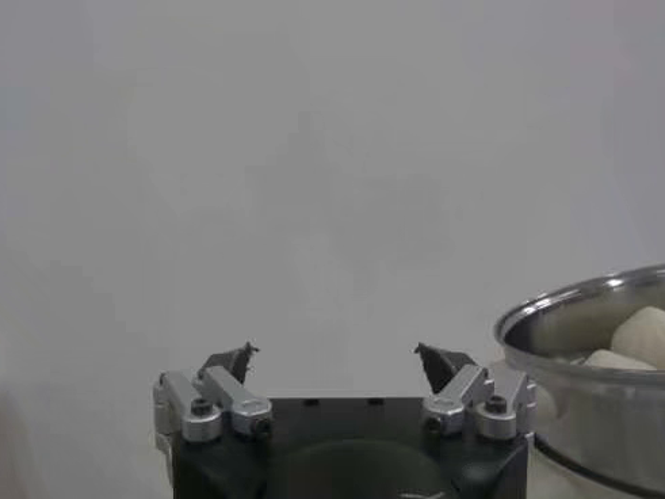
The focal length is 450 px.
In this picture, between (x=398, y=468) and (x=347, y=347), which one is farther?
(x=347, y=347)

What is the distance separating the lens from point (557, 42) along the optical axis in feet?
2.091

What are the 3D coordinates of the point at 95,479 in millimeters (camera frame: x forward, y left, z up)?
(607, 335, -323)

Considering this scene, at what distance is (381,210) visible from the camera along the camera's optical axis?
633mm

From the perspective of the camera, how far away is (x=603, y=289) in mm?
441

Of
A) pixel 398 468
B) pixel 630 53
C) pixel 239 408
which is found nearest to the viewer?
pixel 398 468

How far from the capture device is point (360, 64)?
24.38 inches

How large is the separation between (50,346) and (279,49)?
51.4 cm

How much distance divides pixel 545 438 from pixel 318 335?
0.359 m

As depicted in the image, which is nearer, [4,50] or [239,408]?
[239,408]

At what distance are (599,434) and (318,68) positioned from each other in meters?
0.527

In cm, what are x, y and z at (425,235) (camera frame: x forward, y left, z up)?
(64.2, -13.2, 2.0)

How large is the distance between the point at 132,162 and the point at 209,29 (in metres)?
0.208

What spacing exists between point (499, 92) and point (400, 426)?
600 millimetres

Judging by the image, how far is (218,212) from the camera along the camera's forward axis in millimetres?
608

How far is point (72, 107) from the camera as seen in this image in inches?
22.82

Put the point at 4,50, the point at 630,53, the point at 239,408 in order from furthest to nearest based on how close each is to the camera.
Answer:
1. the point at 630,53
2. the point at 4,50
3. the point at 239,408

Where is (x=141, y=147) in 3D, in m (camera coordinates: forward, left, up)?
(0.592, 0.260, 0.139)

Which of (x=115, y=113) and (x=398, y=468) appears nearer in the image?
(x=398, y=468)

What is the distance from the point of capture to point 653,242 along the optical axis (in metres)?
0.685

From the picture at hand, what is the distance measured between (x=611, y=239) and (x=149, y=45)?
71.5 cm

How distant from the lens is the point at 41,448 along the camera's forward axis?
1.956 feet

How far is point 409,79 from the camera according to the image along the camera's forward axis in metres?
0.627
